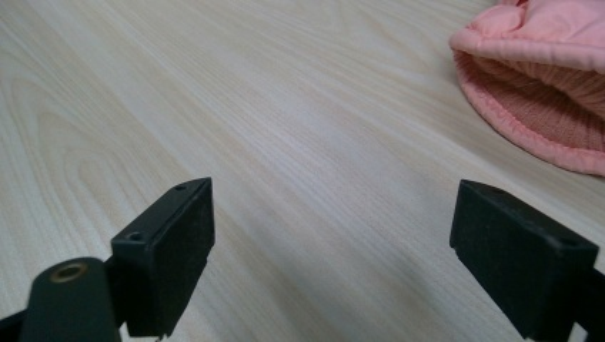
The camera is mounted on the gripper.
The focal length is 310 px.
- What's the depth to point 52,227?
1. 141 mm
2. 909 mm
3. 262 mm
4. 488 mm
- 1. 141 mm
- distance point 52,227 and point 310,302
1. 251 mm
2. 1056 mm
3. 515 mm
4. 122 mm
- 4. 122 mm
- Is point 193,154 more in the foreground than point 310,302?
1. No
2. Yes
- 1. No
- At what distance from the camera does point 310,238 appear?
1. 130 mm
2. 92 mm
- 1. 130 mm
